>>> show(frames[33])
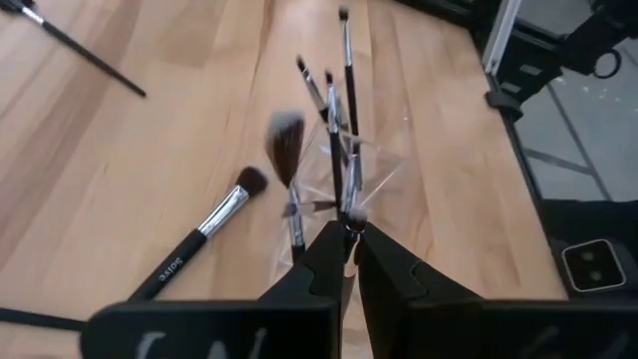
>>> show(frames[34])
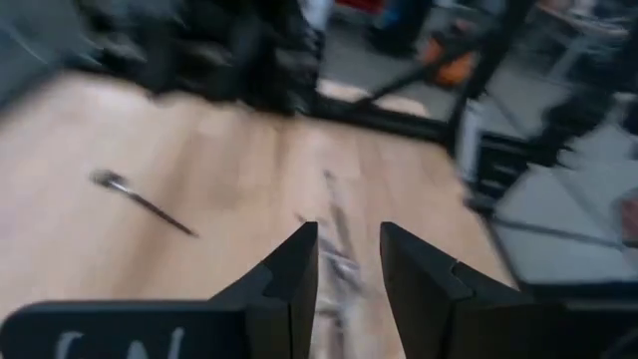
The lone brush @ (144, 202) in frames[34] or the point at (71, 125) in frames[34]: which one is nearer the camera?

the lone brush @ (144, 202) in frames[34]

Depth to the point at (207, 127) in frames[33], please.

about 27.7 centimeters

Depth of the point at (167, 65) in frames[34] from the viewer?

about 24.9 centimeters

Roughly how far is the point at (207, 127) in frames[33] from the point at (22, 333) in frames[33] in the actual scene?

about 17.7 centimeters

